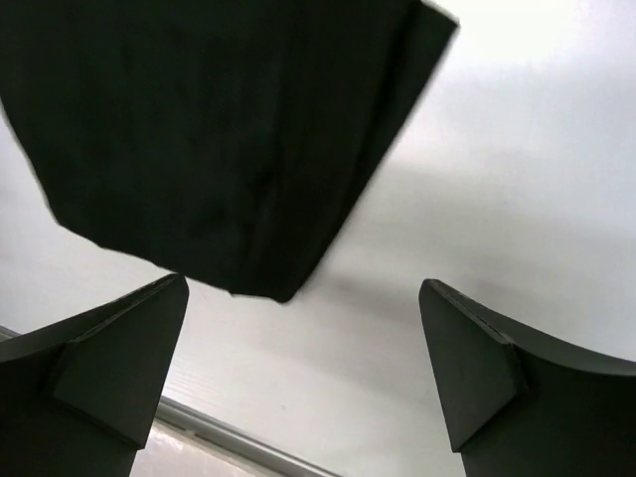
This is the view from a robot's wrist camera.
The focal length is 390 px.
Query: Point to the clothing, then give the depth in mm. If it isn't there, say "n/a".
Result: (214, 129), 237 millimeters
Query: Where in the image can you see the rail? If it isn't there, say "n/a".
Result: (229, 433)
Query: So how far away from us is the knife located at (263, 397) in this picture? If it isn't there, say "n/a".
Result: n/a
